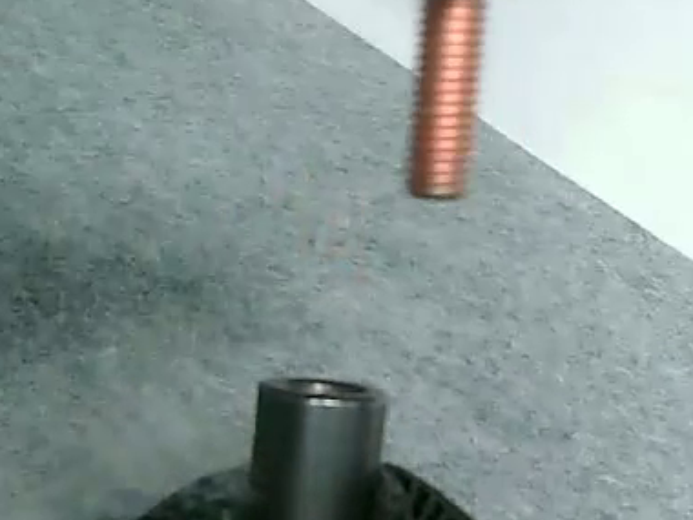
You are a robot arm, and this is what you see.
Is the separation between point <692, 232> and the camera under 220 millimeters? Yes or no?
No.

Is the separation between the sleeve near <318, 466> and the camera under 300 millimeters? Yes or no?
Yes.

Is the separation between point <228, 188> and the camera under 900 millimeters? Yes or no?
Yes.

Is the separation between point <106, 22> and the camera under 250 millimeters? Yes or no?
No.

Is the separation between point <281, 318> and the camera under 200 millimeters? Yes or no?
No.

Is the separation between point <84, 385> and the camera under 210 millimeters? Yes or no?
No.

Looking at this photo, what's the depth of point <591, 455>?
The camera is 316 millimeters from point <591, 455>.

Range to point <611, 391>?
The depth is 354 millimeters.

